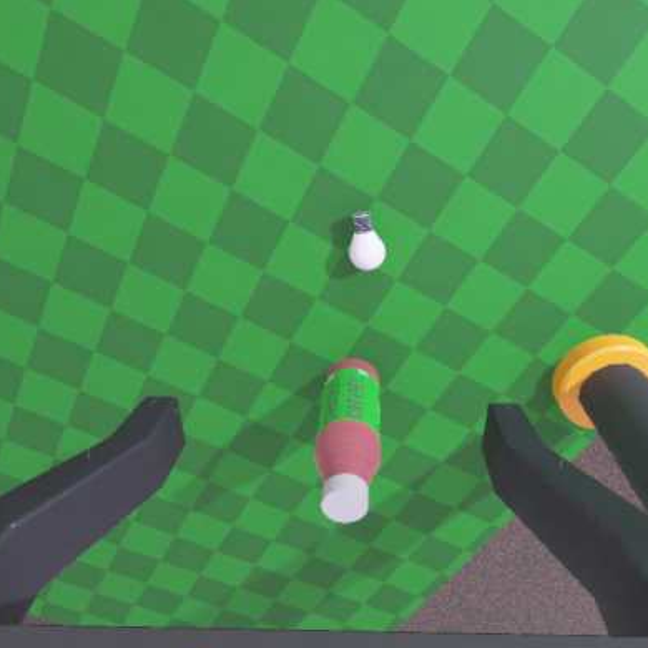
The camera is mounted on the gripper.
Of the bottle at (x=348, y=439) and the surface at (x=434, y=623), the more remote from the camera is the surface at (x=434, y=623).
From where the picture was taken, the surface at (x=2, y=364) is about 447 mm away.
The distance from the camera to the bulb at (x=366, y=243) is 335 mm.
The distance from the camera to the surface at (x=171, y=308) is 403 mm.
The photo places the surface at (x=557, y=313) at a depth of 371 mm.
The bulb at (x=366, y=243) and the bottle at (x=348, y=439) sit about 141 mm from each other.
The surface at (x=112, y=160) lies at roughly 348 mm from the camera.
